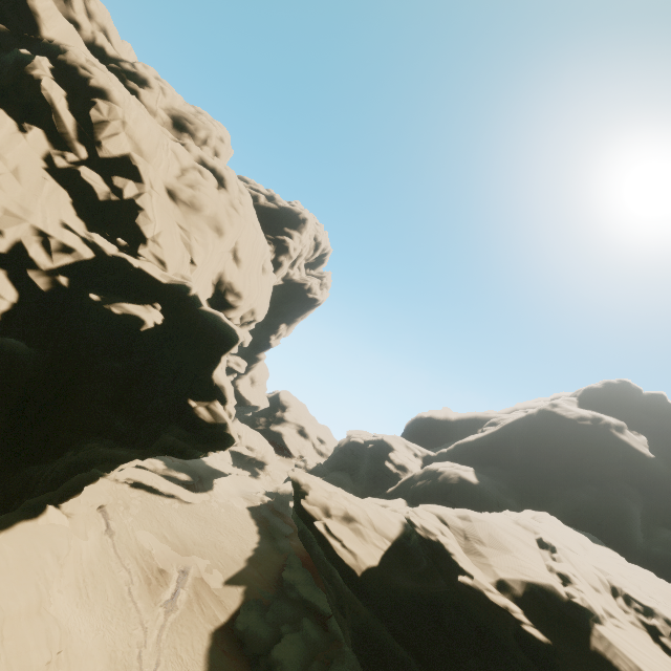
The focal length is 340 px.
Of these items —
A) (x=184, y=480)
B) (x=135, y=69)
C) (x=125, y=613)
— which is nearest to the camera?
(x=125, y=613)

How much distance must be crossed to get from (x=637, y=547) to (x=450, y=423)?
129 ft

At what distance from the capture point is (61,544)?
25.5m

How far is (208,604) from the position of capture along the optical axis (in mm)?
31094

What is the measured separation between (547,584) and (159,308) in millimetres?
22303

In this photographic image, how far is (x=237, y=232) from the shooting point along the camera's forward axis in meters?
25.1

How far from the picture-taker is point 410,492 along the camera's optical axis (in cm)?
4438

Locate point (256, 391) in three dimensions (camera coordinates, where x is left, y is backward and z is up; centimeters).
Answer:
(1702, -7212, -1206)

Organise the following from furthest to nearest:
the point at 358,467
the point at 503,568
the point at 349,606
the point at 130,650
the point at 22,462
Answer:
the point at 358,467 > the point at 130,650 > the point at 349,606 > the point at 503,568 > the point at 22,462

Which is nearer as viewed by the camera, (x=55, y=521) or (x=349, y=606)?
(x=349, y=606)

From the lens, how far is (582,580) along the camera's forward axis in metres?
17.2

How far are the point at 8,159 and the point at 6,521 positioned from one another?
82.0 feet

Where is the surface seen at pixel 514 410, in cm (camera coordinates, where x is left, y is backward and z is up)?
(-3700, -6944, -1551)

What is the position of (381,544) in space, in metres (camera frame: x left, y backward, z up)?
(-2.73, -20.05, -12.50)

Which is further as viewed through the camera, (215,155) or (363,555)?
(215,155)

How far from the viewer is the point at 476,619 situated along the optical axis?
1612 centimetres

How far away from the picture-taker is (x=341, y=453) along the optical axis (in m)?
65.4

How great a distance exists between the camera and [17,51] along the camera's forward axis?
19.0m

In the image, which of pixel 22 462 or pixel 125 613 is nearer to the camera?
pixel 22 462

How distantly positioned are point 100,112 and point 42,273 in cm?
1291

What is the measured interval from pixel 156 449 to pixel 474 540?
703 inches

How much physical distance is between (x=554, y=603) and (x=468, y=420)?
190 ft

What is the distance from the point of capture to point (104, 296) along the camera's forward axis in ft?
46.4
